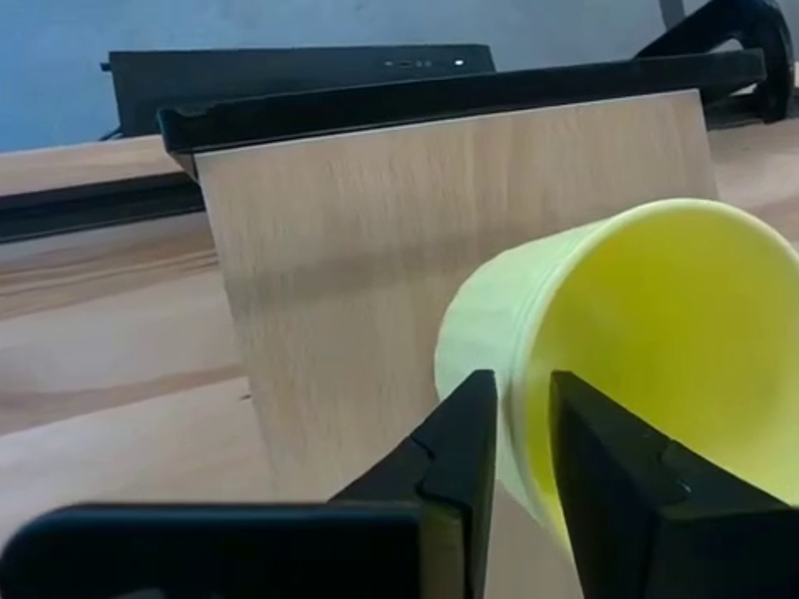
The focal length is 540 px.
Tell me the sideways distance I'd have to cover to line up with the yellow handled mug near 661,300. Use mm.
42 millimeters right

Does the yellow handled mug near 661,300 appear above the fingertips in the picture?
Yes

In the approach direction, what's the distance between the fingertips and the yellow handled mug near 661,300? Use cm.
About 5.0 centimeters

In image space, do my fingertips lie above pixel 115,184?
No

